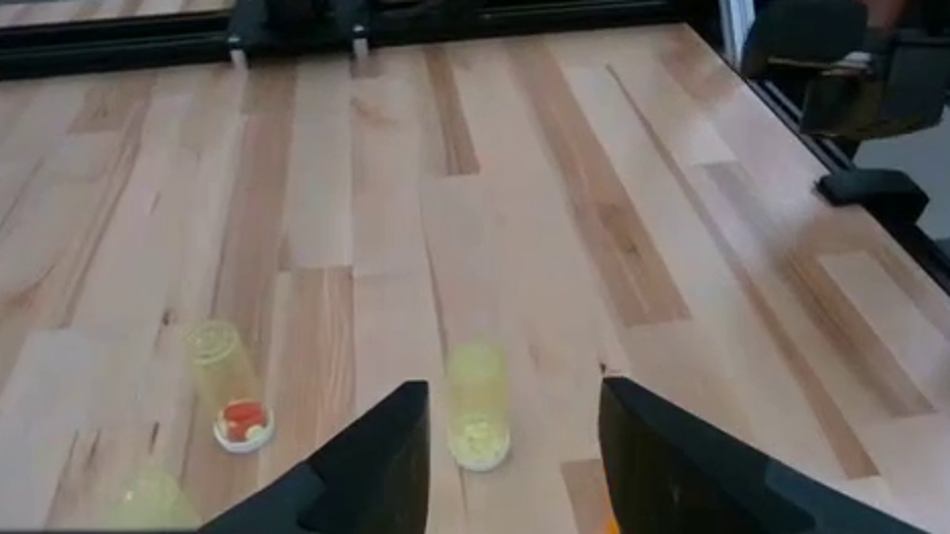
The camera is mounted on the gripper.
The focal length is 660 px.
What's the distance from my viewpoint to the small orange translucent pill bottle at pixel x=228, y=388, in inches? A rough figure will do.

11 inches

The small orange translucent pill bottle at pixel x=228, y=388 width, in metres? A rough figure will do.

0.02 metres

